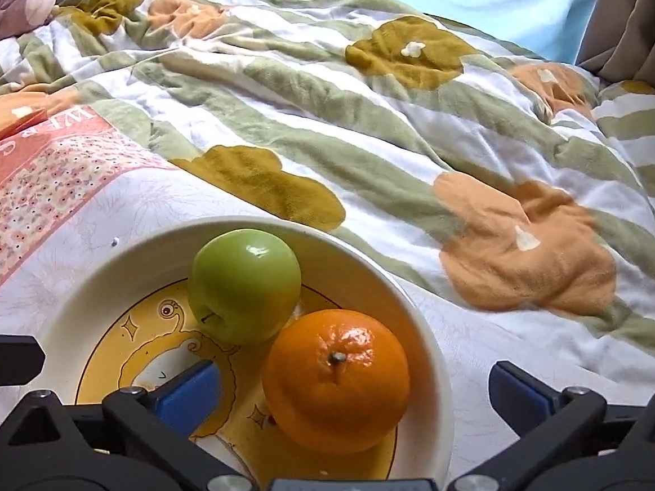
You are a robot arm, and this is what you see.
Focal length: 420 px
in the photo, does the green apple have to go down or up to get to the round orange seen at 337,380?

down

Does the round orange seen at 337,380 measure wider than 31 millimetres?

yes

